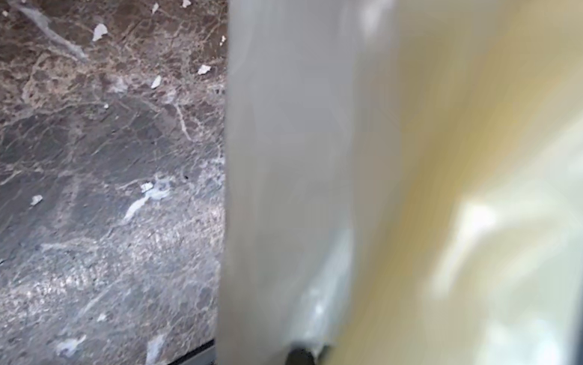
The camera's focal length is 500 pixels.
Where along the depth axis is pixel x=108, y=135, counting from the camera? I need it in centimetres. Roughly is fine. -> 25 cm
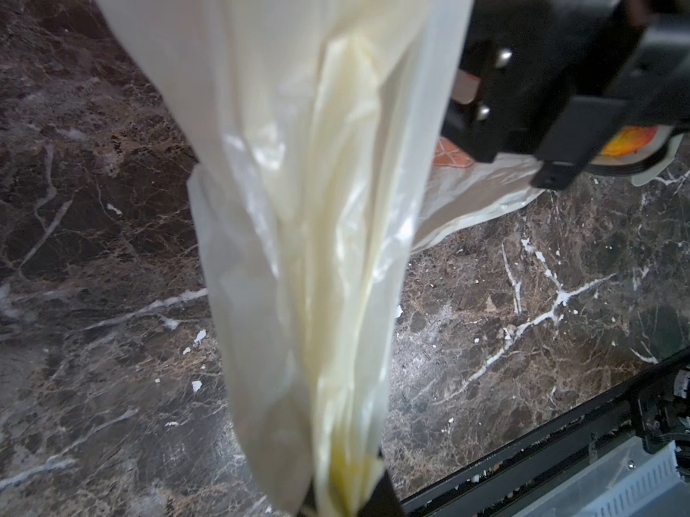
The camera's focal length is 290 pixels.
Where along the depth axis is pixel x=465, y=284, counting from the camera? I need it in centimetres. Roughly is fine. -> 28 cm
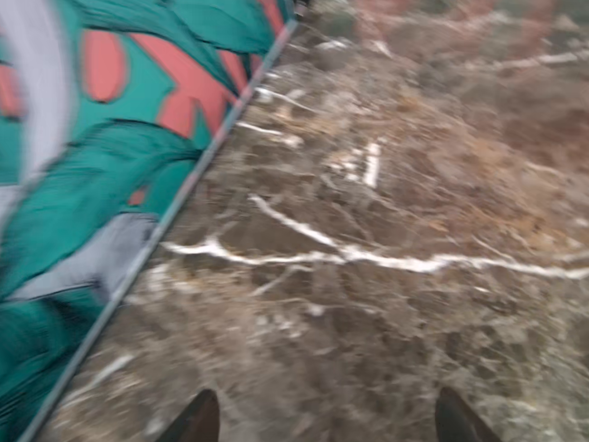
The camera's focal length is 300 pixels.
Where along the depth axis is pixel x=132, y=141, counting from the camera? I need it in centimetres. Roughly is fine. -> 29 cm
